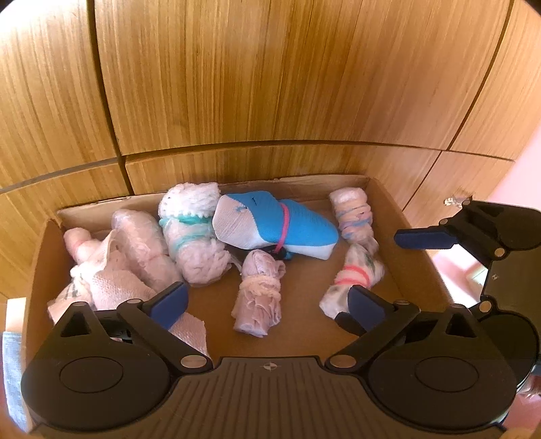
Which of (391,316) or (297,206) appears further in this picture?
(297,206)

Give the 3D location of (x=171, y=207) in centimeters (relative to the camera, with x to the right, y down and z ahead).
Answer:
(-8.3, -1.7, 19.6)

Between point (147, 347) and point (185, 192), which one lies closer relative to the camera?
point (147, 347)

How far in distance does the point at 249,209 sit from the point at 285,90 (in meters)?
0.10

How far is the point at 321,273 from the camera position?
0.732ft

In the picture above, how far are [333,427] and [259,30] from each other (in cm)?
19.0

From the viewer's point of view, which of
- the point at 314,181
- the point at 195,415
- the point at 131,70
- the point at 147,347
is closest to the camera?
the point at 195,415

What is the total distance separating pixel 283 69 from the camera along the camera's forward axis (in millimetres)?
151

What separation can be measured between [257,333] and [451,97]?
12.19 inches

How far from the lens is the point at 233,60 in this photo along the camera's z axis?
5.52 inches

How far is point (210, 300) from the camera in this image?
19.2 cm

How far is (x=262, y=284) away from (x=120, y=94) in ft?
0.57

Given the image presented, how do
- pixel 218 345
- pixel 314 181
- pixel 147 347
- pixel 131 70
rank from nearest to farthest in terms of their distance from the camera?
pixel 147 347 → pixel 131 70 → pixel 218 345 → pixel 314 181

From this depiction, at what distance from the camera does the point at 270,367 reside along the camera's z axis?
2.25 inches

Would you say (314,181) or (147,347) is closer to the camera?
(147,347)

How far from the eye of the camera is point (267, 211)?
0.20 m

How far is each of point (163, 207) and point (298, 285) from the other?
0.13 meters

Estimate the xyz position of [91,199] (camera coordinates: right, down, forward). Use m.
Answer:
(-0.172, -0.027, 0.193)

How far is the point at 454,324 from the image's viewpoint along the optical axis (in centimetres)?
7.0

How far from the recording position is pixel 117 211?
190 mm

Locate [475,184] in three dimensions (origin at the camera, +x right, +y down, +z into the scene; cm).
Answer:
(39.2, -8.4, 35.9)

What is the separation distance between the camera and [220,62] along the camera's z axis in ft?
0.46

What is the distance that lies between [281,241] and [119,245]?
0.421 ft
